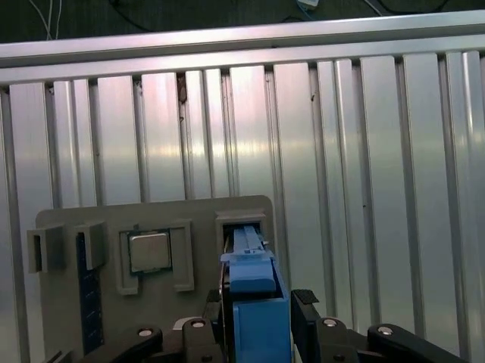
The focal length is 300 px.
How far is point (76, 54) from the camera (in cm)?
27.0
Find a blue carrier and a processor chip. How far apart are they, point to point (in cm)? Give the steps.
Blue carrier: at (254, 295), depth ≈ 11.7 cm
Processor chip: at (149, 252), depth ≈ 25.1 cm
Difference across the image ≈ 8.3 cm
Depth difference = 25.1 − 11.7 = 13.4 cm
Total distance = √(difference across the image² + depth difference²) = √(8.3² + 13.4²) = 15.8 cm
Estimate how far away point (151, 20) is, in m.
1.111
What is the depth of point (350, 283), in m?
0.272
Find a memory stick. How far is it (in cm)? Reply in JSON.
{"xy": [87, 295], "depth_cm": 24.1}
